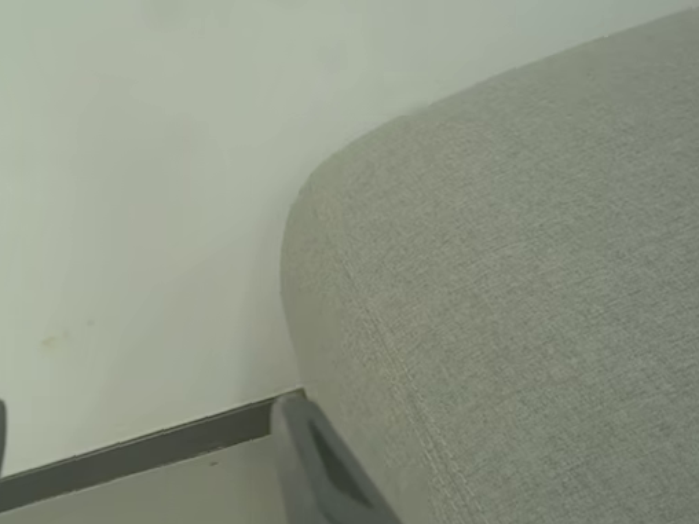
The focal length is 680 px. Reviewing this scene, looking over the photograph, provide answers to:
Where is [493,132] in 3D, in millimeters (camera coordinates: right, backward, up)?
(81, -458, 74)

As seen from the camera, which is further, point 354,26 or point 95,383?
point 95,383

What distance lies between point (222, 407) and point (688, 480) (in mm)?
569

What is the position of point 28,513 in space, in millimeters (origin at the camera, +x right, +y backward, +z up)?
(-383, -726, -301)

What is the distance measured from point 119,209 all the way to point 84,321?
0.13 meters

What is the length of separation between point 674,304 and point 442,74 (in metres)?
0.37

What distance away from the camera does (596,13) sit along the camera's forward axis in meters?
0.64

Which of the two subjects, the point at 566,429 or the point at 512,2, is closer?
the point at 566,429

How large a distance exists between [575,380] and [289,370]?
0.48 m

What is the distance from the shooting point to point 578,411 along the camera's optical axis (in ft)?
0.90

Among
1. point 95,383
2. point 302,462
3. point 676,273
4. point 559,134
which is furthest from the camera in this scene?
point 95,383

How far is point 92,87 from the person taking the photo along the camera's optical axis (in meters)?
0.55

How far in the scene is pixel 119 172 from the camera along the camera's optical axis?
0.59 metres

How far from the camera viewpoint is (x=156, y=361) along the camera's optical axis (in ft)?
2.27

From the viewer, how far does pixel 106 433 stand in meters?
0.72

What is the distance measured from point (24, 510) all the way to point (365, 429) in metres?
0.60

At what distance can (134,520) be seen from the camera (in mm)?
696

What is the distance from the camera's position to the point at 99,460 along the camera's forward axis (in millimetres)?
733

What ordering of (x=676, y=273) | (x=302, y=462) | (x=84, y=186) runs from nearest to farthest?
1. (x=302, y=462)
2. (x=676, y=273)
3. (x=84, y=186)

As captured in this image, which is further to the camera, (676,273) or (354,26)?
(354,26)

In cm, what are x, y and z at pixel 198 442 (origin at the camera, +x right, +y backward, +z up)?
(-16.8, -75.5, -20.6)

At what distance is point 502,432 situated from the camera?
27.9 cm

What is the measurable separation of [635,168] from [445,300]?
112 mm
